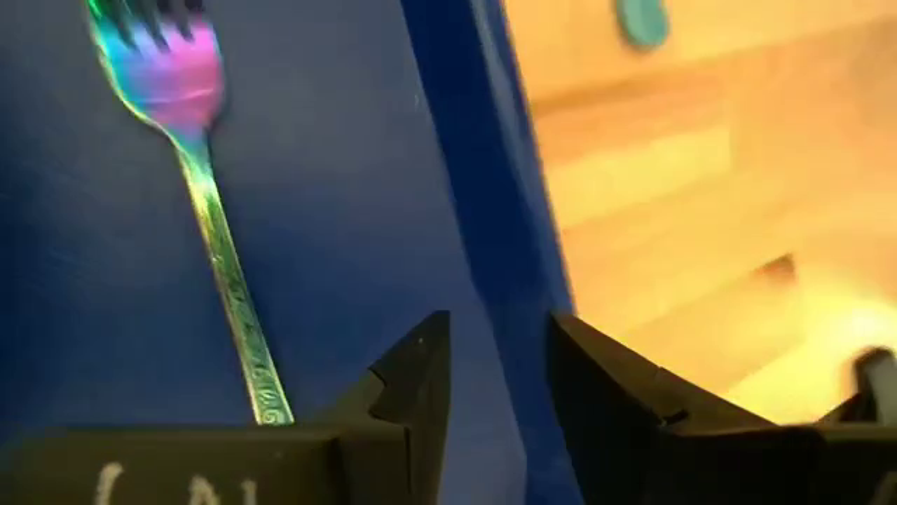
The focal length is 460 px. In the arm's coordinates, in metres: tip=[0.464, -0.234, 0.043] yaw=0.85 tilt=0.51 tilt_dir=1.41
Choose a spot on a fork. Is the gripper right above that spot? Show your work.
Fork: pixel (189, 169)
Where the gripper would land: (421, 302)
Offset right in the picture: about -0.066 m
Offset up in the picture: about 0.042 m
Picture right, in the arm's axes = (cos(yaw), sin(yaw)) = (cos(0.85), sin(0.85)) = (0.660, 0.751)
Picture up, in the arm's axes = (-sin(yaw), cos(yaw)) = (-0.751, 0.660)
Move = offset right * picture right + offset up * picture up = -0.066 * (0.660, 0.751) + 0.042 * (-0.751, 0.660) = (-0.075, -0.022) m
Target = tip + move = (0.464, -0.234) + (-0.075, -0.022) = (0.389, -0.256) m
Distance to move = sqrt((-0.075)^2 + (-0.022)^2) = 0.078 m
Lined up (within 0.02 m)? 0.078 >= 0.02, so no
